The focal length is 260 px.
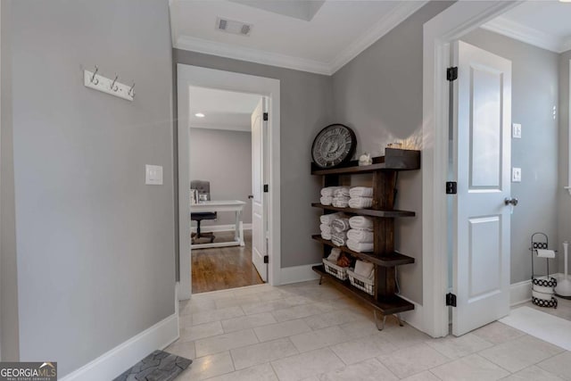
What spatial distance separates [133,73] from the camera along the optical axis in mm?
1482

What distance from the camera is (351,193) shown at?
7.04ft

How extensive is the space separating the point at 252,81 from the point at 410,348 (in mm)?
2555

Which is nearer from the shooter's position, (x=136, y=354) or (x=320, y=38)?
(x=136, y=354)

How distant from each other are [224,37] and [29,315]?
234cm

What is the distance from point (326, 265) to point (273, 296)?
59 centimetres

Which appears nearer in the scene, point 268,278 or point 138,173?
point 138,173

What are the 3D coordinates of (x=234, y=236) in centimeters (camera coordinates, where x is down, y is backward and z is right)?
(95, -536, -107)

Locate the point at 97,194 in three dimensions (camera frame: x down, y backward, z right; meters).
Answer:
(0.02, -1.30, -0.95)

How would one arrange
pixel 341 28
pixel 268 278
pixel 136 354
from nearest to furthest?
pixel 136 354 < pixel 341 28 < pixel 268 278

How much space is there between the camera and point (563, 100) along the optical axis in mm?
2412

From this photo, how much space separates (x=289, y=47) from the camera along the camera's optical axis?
2516mm

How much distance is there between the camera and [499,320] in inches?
75.9

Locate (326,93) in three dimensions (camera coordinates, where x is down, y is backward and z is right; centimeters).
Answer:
(-110, -292, 47)

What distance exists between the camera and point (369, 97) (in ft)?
7.67

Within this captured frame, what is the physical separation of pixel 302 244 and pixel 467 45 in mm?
2184

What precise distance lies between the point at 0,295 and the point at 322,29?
8.53 ft

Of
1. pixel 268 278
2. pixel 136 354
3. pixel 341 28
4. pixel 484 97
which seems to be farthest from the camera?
pixel 268 278

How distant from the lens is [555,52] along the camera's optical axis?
2.41 meters

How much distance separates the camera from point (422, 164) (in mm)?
1791

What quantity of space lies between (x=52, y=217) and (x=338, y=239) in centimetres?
196

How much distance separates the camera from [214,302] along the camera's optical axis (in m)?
2.33

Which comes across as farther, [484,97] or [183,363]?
[484,97]
